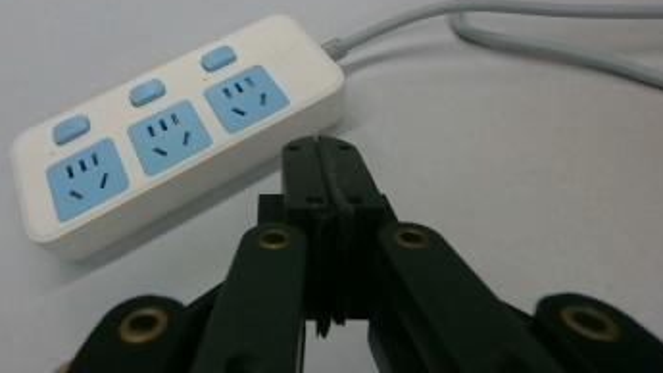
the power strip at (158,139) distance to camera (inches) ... 8
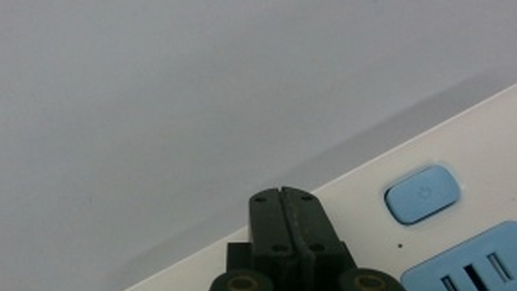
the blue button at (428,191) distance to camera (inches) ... 4
